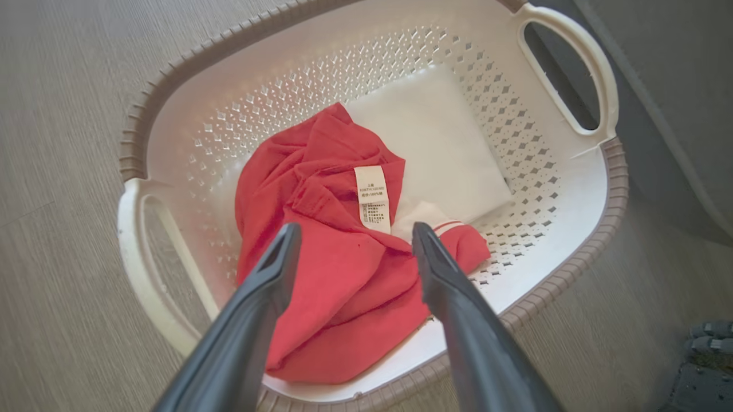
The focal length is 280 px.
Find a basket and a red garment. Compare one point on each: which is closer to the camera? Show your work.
Basket: pixel (314, 53), depth ≈ 21.0 cm
Red garment: pixel (357, 309), depth ≈ 18.7 cm
Depths: 18.7 < 21.0
Closer: red garment
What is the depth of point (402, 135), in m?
0.29
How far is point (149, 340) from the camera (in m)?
0.27
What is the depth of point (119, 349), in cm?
27.0
